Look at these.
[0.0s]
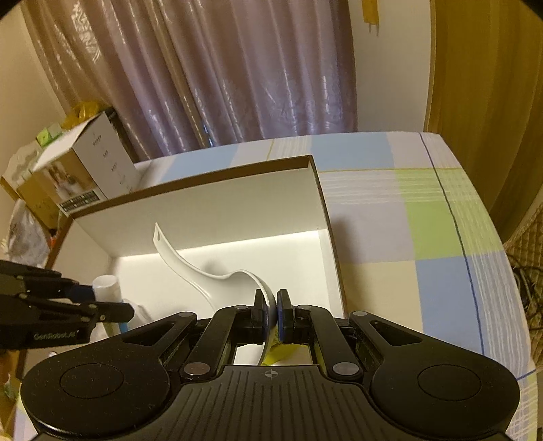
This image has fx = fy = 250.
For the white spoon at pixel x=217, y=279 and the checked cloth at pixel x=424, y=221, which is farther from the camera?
The checked cloth.
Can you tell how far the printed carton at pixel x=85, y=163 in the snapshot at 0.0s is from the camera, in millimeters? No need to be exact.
323 mm.
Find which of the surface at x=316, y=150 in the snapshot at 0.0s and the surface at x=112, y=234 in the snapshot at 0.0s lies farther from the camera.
The surface at x=316, y=150 in the snapshot at 0.0s.
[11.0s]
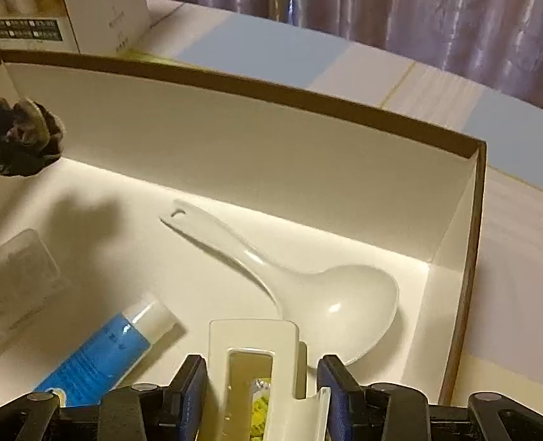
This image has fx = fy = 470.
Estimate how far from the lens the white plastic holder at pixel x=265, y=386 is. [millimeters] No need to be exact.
130 mm.
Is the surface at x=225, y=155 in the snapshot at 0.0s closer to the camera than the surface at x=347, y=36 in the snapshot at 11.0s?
Yes.
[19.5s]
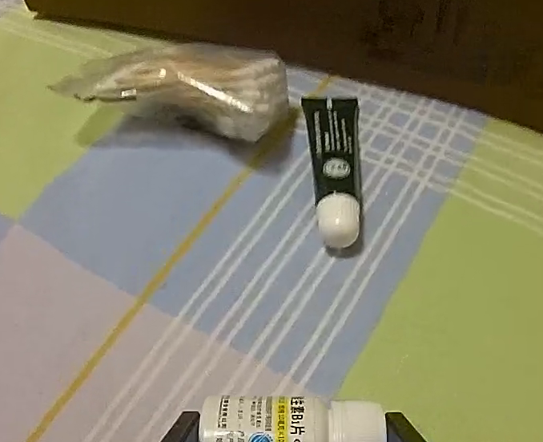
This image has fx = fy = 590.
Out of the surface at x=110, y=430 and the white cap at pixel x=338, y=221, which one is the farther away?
The white cap at pixel x=338, y=221.
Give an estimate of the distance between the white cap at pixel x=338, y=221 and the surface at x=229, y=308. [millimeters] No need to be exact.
48 mm.
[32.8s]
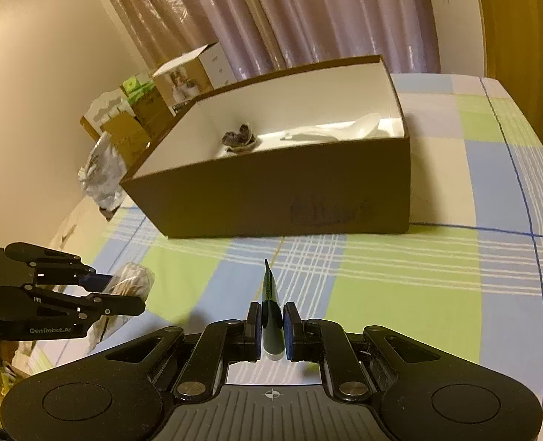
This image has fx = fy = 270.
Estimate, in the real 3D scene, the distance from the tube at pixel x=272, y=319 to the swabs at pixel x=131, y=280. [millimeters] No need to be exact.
163 mm.
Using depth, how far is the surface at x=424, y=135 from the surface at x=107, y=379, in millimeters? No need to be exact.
449 mm.
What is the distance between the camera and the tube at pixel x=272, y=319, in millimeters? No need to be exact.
118 mm.
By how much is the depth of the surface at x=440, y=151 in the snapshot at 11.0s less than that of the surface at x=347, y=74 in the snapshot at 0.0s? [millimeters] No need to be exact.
798 mm.
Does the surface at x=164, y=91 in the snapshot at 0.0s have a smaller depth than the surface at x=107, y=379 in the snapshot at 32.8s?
No.
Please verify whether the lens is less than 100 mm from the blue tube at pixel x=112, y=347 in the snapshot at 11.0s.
No.
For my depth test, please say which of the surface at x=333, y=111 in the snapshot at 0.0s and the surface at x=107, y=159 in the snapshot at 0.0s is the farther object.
The surface at x=333, y=111 in the snapshot at 0.0s.
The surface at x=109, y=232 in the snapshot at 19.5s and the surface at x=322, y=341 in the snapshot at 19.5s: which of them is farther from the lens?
The surface at x=109, y=232 in the snapshot at 19.5s.
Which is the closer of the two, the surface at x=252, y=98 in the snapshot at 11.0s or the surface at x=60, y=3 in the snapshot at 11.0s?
The surface at x=252, y=98 in the snapshot at 11.0s.
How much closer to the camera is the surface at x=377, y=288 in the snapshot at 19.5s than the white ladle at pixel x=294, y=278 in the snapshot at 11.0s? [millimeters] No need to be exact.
92 mm.
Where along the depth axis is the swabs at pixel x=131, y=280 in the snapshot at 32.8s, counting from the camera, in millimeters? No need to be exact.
221 mm.
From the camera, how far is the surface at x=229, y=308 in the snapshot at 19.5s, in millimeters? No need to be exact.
204 mm.
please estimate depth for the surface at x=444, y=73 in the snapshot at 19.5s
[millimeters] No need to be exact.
250 mm.
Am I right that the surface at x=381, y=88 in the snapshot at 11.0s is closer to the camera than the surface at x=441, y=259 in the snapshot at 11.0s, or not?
No.
